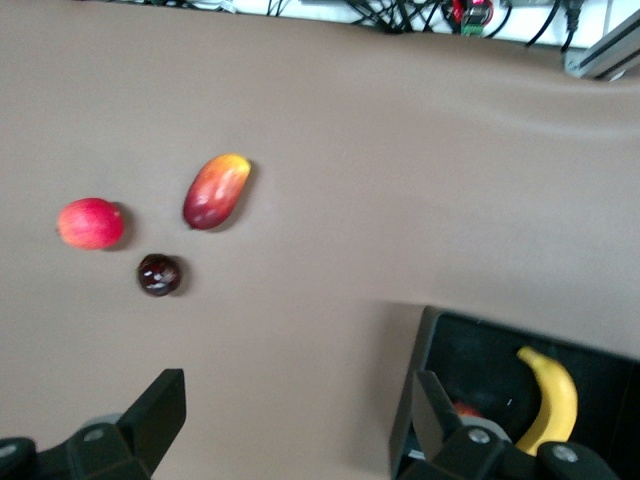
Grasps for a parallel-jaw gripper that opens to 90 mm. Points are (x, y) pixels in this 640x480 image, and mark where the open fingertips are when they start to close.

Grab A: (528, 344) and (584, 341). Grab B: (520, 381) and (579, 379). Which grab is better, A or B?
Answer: B

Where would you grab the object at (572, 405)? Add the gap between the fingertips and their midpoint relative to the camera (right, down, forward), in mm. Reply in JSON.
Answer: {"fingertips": [[524, 391], [581, 397]], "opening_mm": 77, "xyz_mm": [321, 210, 538]}

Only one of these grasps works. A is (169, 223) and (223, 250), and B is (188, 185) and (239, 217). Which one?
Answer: B

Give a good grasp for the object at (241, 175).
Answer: [[189, 183], [245, 204]]

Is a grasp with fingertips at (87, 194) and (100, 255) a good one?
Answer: Yes

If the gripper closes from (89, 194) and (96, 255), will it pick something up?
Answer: Yes

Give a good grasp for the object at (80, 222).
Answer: [[91, 255], [94, 192]]

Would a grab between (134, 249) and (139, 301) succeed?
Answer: No

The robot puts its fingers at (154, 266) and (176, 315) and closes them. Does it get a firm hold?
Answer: No

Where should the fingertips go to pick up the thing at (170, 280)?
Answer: [[158, 246], [169, 301]]

